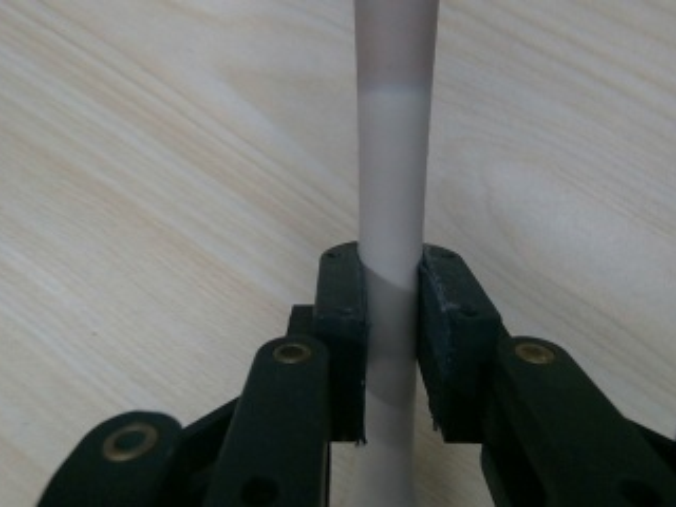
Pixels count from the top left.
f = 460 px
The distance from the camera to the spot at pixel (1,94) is 6.2 inches.
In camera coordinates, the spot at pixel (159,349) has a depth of 5.5 inches.
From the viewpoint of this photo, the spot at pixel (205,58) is 6.0 inches away.
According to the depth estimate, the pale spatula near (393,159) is 2.8 inches from the camera.
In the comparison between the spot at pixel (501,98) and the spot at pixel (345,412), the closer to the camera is the spot at pixel (345,412).
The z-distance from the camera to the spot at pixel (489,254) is 5.3 inches.
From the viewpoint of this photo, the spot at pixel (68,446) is 5.5 inches away.
